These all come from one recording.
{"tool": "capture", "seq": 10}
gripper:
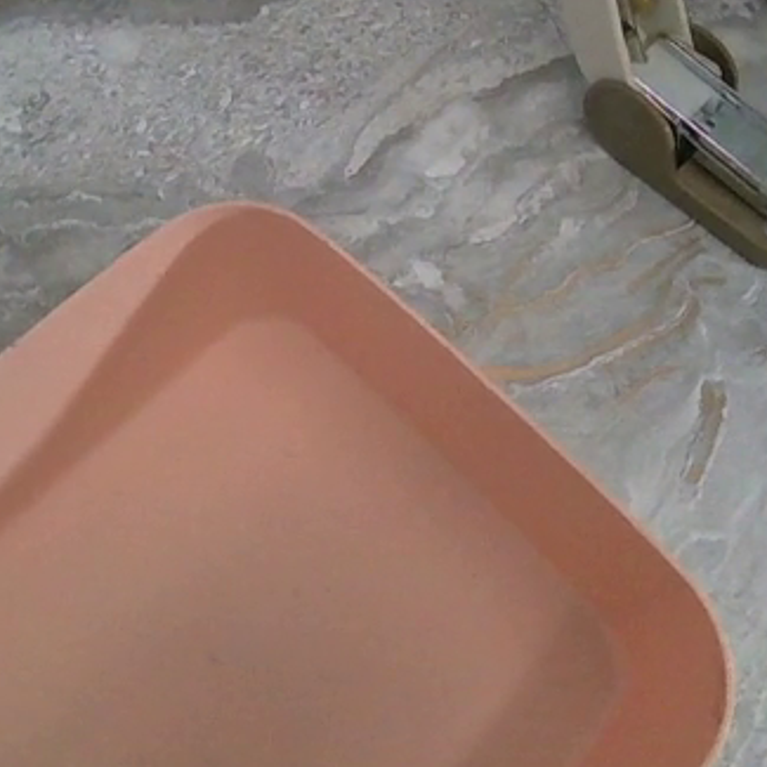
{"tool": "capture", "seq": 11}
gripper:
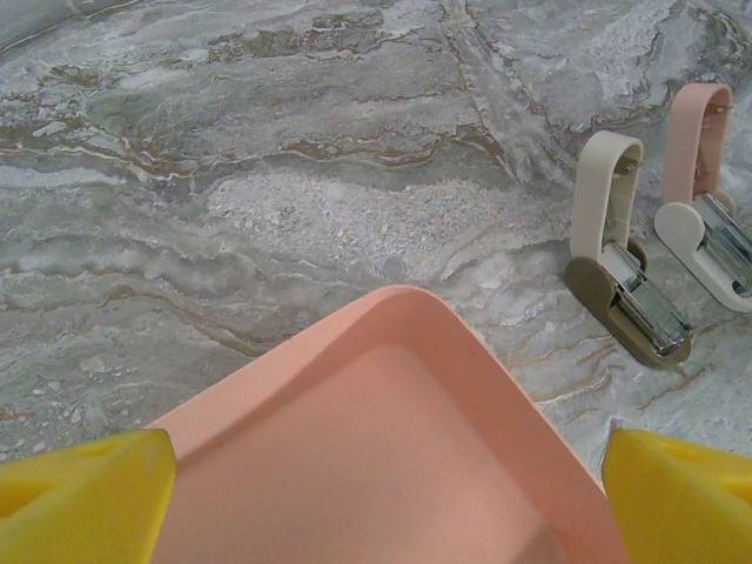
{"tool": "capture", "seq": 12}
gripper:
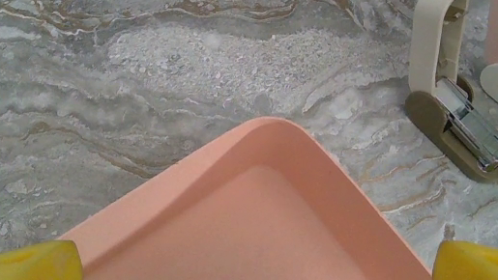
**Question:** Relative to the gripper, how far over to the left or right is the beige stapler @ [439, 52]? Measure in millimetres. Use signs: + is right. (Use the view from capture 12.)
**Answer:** 97

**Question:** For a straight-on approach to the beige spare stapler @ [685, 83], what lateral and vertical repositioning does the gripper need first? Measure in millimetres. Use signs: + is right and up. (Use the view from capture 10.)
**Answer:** 65, 19

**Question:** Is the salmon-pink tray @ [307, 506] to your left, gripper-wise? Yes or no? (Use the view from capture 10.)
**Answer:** Yes.

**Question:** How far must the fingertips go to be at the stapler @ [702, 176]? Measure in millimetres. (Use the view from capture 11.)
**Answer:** 229

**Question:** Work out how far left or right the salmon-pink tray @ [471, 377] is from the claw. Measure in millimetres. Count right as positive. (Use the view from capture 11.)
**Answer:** 32

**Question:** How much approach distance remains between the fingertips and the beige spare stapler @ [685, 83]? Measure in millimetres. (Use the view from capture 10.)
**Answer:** 143

